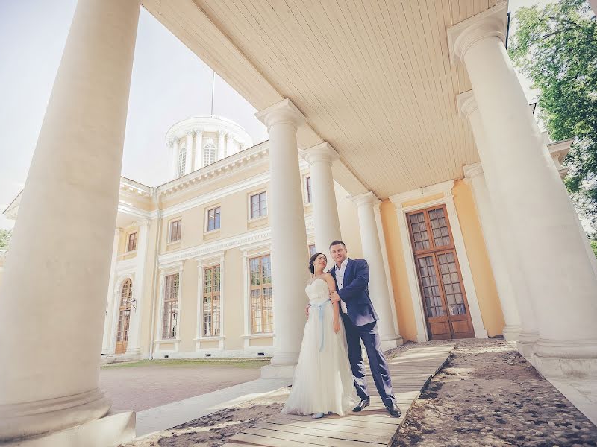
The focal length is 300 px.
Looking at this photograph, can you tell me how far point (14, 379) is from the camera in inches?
78.8

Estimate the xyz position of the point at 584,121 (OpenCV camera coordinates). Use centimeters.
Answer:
(1117, -401, 1190)

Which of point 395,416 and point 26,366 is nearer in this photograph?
point 26,366

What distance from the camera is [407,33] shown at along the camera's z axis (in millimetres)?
5213

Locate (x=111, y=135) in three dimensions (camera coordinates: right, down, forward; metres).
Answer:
(-1.78, -0.83, 2.83)

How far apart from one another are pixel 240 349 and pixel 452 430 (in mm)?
12771

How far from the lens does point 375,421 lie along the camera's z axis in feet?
8.34

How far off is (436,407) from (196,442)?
2.37 m

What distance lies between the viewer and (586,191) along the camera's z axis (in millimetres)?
13985

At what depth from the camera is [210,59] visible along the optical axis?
5.36 metres

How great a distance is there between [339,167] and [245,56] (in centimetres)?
464

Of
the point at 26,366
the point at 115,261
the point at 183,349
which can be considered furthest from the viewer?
the point at 115,261

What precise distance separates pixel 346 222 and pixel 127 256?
48.0ft

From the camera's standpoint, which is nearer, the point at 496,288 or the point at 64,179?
the point at 64,179

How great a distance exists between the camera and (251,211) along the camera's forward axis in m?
15.6

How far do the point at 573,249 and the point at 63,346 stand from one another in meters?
5.04

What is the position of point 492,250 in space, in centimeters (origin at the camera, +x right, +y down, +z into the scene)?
(595, 83, 929)

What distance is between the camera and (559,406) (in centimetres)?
266

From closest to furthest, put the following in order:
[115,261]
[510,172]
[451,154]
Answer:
[510,172] < [451,154] < [115,261]

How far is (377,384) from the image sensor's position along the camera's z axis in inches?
112

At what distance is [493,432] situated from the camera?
2.34 meters

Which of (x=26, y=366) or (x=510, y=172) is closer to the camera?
(x=26, y=366)

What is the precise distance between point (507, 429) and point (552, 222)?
2.43 m
